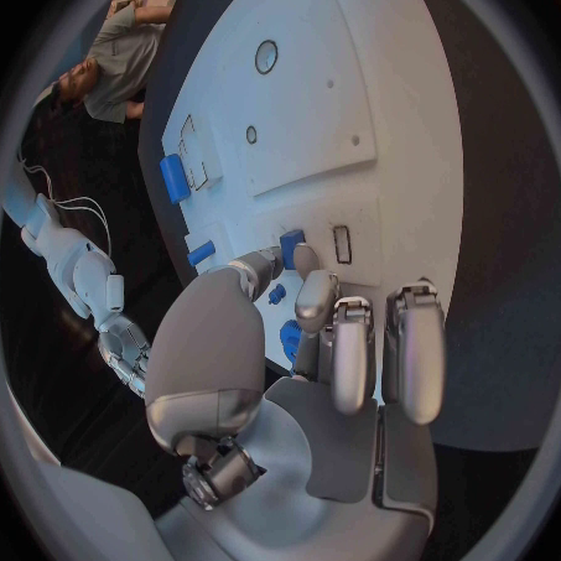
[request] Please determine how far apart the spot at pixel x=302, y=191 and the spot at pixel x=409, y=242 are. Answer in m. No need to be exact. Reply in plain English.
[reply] The spot at pixel x=409, y=242 lies at a distance from the spot at pixel x=302, y=191 of about 0.08 metres.
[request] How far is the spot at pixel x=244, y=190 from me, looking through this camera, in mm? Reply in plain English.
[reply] Along the camera's viewing axis, the spot at pixel x=244, y=190 is 162 millimetres out.
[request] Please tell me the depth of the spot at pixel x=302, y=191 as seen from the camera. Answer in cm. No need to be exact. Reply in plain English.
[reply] The spot at pixel x=302, y=191 has a depth from the camera of 12 centimetres.
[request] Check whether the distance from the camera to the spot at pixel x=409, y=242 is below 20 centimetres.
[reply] yes
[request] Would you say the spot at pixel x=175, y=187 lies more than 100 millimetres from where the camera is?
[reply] yes
